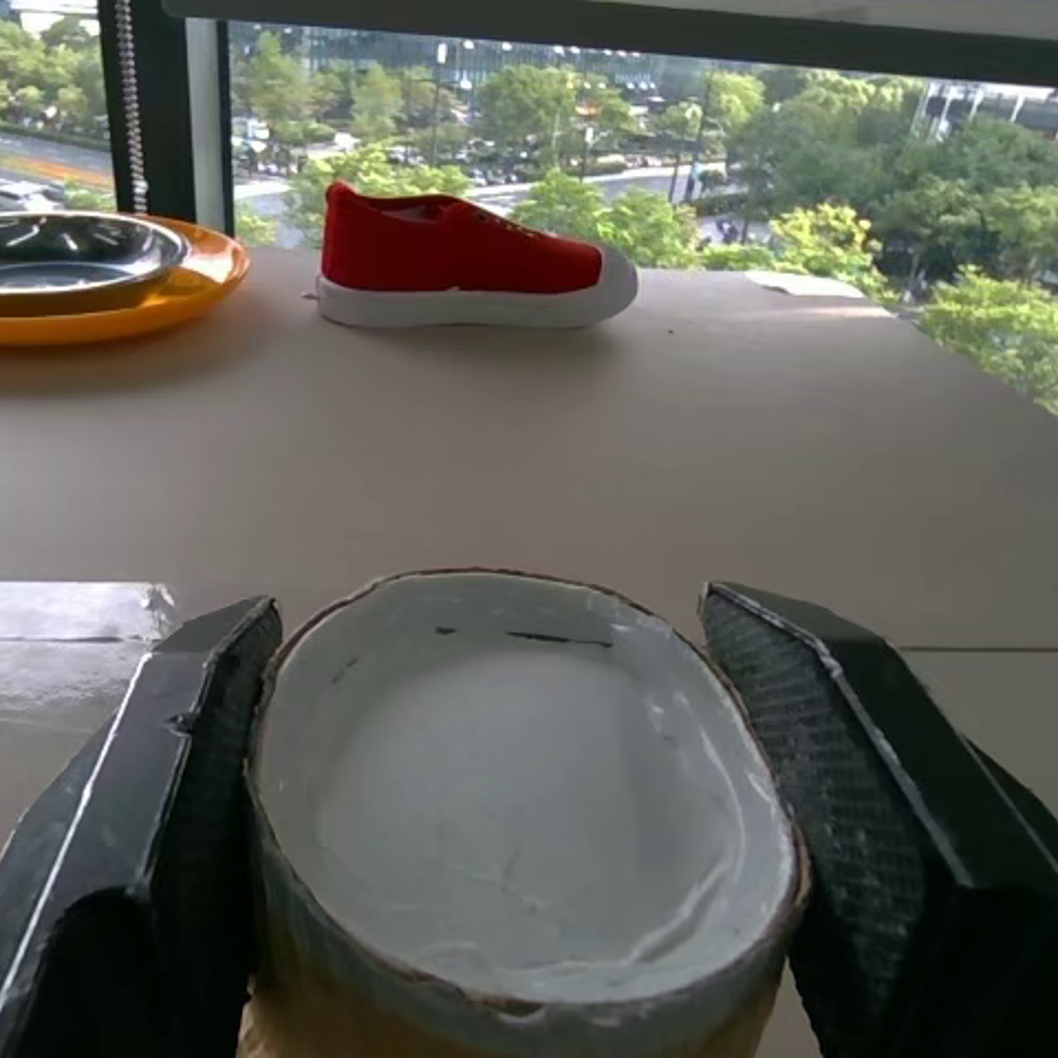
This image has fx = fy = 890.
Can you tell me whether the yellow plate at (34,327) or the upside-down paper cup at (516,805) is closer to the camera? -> The upside-down paper cup.
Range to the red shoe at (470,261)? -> 46.6 centimetres.
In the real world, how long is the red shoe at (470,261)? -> 16.9 centimetres.
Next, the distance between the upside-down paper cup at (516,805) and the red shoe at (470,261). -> 42.3 centimetres.
